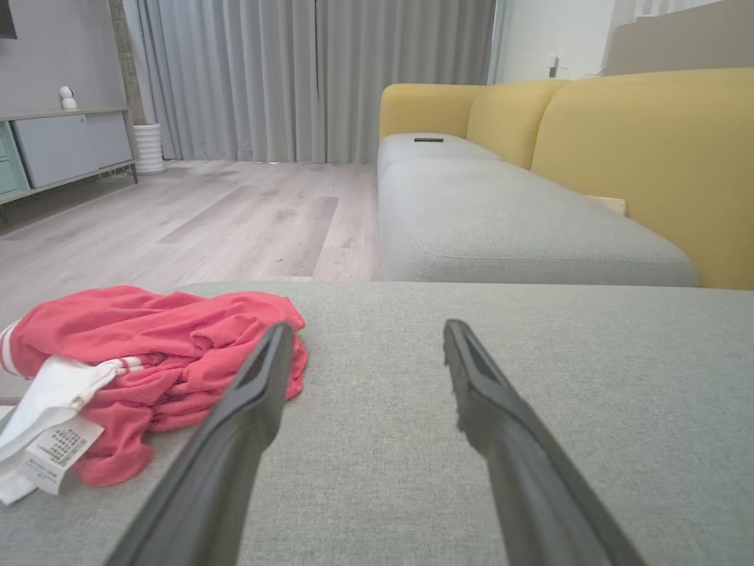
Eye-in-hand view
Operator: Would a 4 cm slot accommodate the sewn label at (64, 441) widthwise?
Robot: yes
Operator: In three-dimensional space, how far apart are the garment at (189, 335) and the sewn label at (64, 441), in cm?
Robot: about 10.4 cm
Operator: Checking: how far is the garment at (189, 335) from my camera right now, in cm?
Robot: about 29.7 cm
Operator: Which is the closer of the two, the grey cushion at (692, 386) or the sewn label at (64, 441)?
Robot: the sewn label
